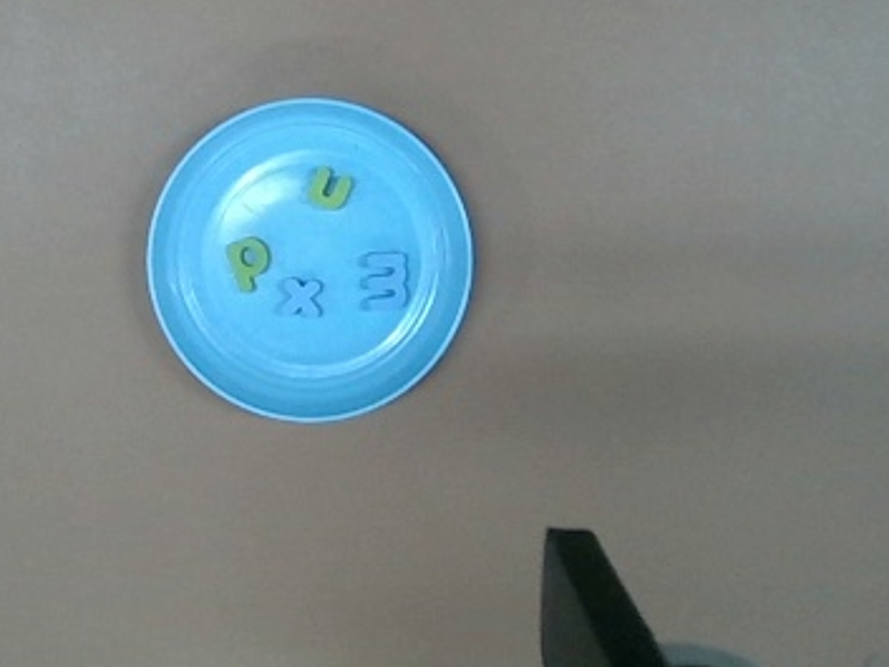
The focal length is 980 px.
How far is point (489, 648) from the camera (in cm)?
63.8
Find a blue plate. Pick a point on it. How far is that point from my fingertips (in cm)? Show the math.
Where the fingertips would meet: pixel (254, 583), depth: about 16.4 cm
Blue plate: pixel (311, 260), depth: about 62.0 cm
Ahead = object depth - fingertip depth = 62.0 - 16.4 = 45.6 cm
Right of the fingertips: about 0.8 cm
Down from the fingertips: about -3.3 cm
Distance = sqrt(ahead^2 + right^2 + down^2) = sqrt(45.6^2 + 0.8^2 + (-3.3)^2) = 45.7 cm
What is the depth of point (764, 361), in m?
0.63
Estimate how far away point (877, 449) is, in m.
0.63
